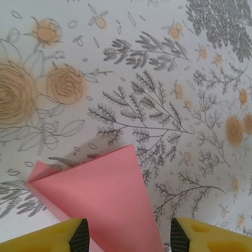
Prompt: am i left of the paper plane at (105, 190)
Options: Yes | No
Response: No

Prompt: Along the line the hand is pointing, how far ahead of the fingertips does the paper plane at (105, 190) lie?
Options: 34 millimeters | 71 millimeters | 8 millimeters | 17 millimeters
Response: 71 millimeters

